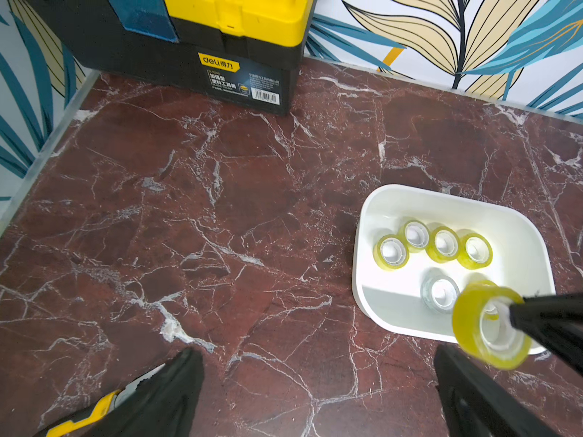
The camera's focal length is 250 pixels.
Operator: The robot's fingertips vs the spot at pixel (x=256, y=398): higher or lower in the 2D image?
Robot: higher
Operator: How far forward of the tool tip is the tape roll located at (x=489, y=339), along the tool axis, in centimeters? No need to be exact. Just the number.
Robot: 5
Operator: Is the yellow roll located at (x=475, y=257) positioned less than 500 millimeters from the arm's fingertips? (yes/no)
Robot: yes
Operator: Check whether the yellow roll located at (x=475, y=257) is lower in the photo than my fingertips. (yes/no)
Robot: no
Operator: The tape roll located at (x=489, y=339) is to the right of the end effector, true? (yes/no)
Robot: yes
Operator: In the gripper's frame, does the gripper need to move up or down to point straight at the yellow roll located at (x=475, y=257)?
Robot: down
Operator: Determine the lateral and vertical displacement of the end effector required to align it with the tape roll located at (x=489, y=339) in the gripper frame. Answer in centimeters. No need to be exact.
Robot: right 11, down 5
